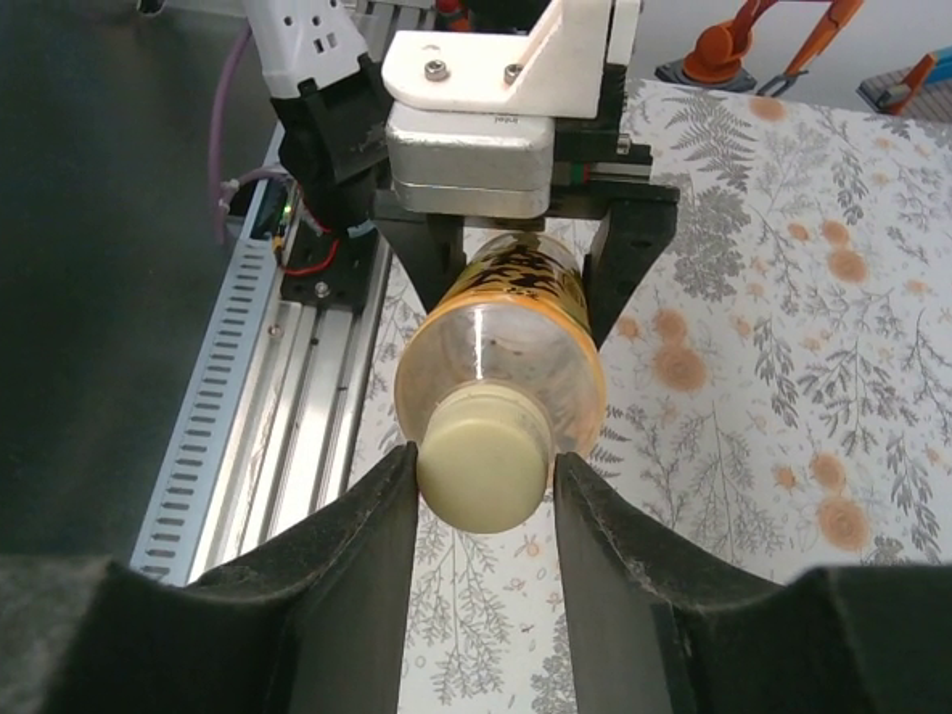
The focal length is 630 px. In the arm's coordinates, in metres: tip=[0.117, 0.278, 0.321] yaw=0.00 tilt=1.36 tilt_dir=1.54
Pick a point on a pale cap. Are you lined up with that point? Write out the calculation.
Pale cap: pixel (481, 465)
Where the gripper would land, going straight down: (486, 464)
Error right in the image: about -0.002 m
Error up in the image: about -0.003 m
Image right, in the arm's axes = (cos(yaw), sin(yaw)) = (cos(0.00), sin(0.00)) = (1.000, 0.000)
Image up, in the arm's axes = (-sin(yaw), cos(yaw)) = (0.000, 1.000)
Move = error right * image right + error up * image up = -0.002 * (1.000, 0.000) + (-0.003) * (0.000, 1.000) = (-0.002, -0.003) m
Target = tip + move = (0.117, 0.278) + (-0.002, -0.003) = (0.115, 0.275) m
Distance to move = sqrt((-0.002)^2 + (-0.003)^2) = 0.004 m
Lined up (within 0.02 m)? 0.004 < 0.02, so yes
